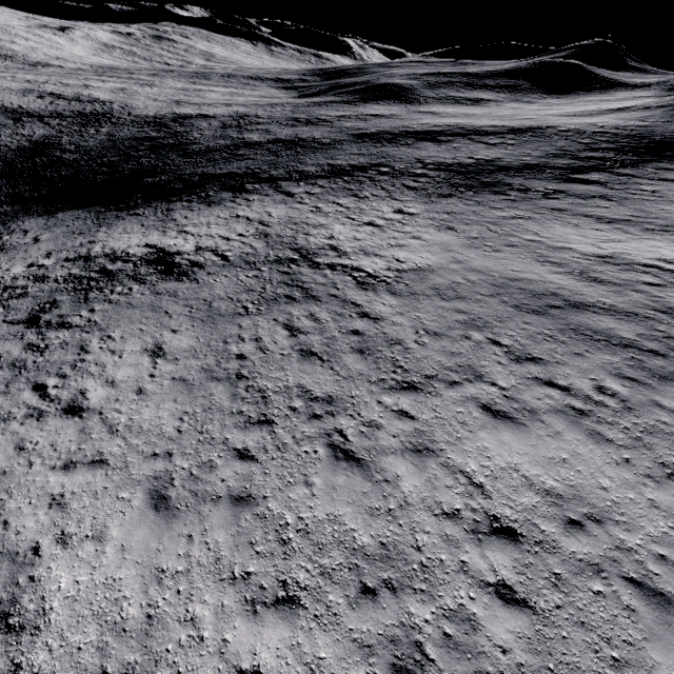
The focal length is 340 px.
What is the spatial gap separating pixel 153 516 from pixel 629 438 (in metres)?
10.8

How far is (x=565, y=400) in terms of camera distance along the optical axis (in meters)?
8.97

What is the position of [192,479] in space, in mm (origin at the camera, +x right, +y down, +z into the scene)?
(-3333, 3285, 7758)

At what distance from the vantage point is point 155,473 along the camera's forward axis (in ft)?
26.2

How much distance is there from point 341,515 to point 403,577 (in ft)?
5.07

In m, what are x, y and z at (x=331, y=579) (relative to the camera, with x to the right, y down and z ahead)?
(-0.10, 4.26, 5.91)

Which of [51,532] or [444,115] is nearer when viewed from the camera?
[51,532]

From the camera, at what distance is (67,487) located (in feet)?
25.7

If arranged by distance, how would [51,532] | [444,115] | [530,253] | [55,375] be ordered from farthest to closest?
[444,115] > [530,253] > [55,375] > [51,532]

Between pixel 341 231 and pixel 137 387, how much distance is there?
14.9 m

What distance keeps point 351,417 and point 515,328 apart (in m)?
6.95

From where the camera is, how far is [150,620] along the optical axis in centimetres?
558

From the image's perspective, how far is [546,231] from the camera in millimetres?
19203

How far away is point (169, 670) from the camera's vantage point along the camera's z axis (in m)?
5.06

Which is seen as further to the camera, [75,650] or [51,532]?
[51,532]

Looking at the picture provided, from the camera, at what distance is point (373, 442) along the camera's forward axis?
325 inches

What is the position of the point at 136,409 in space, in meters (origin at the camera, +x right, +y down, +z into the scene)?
(-5.86, 2.11, 9.85)

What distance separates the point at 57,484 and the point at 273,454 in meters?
5.06

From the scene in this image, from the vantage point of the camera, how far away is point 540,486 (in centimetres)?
708

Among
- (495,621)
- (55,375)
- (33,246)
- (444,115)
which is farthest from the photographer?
(444,115)

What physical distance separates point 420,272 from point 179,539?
13.6m

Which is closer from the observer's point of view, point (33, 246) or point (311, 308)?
point (311, 308)

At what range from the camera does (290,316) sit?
44.3 ft
